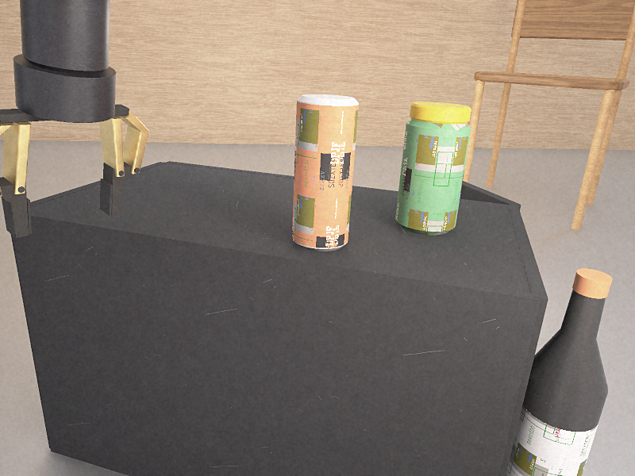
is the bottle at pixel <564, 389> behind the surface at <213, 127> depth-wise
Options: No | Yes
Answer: No
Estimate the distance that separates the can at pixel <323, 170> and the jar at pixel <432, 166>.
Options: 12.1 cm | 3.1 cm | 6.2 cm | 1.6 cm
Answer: 12.1 cm
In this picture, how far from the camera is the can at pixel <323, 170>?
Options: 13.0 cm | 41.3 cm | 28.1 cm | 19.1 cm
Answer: 41.3 cm
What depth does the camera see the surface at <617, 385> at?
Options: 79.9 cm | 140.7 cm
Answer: 79.9 cm
